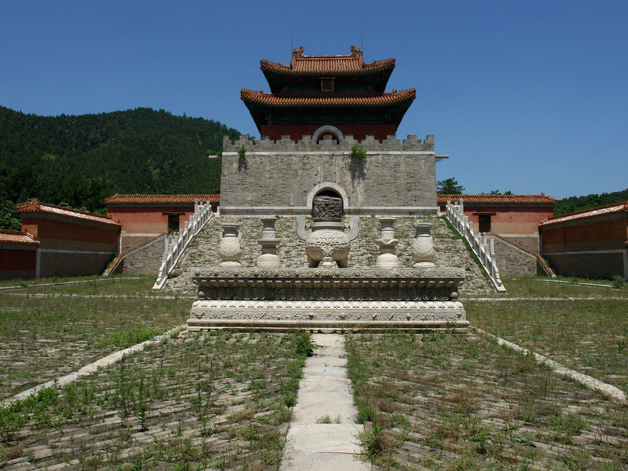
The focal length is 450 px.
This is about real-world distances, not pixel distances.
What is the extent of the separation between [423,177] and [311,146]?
5897 mm

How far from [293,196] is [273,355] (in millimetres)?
17291

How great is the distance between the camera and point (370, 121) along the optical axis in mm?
24889

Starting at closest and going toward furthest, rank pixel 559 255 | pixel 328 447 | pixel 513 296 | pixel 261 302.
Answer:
pixel 328 447 < pixel 261 302 < pixel 513 296 < pixel 559 255

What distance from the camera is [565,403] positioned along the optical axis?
3.75 metres

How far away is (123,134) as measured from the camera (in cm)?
7033

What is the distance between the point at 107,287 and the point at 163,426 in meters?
13.5

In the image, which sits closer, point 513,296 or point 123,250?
point 513,296

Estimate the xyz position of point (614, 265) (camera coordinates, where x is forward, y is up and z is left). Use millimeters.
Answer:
(18920, -1238, -12610)

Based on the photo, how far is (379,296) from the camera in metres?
7.38

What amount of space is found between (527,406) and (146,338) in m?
5.15

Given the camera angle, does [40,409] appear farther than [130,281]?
No

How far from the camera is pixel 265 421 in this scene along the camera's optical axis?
10.6 feet

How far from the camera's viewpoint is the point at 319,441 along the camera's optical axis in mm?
2866

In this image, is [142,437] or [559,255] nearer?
[142,437]

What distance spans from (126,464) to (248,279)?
4767 mm

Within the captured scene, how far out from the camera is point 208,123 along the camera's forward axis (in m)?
77.7

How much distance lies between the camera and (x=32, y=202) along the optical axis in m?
18.8

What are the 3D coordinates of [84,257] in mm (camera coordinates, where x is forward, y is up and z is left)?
(21652, -1081, 11143)

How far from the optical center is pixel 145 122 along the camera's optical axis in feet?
243

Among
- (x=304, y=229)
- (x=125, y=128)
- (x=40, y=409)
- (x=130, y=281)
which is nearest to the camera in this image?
(x=40, y=409)

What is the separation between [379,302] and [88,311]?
632 centimetres

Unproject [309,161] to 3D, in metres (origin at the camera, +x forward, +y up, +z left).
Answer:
(22.66, 3.78, 0.23)
